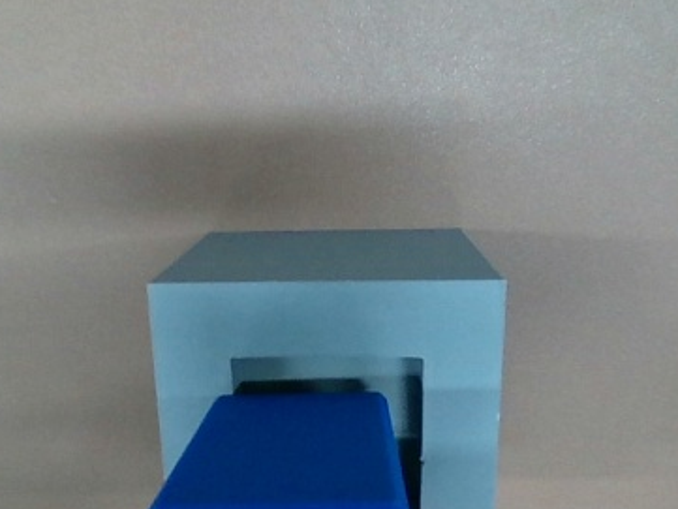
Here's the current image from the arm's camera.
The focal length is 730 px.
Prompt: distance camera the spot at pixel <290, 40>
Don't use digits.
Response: Two hundred forty-seven millimetres

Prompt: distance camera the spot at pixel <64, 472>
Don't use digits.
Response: Two hundred seventy-eight millimetres

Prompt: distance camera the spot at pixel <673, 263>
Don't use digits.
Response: Two hundred fifty-nine millimetres

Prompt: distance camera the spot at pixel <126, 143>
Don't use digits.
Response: Two hundred fifty-four millimetres

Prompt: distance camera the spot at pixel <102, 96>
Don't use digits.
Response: Two hundred fifty-two millimetres

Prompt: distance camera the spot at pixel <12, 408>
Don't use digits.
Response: Two hundred seventy-four millimetres

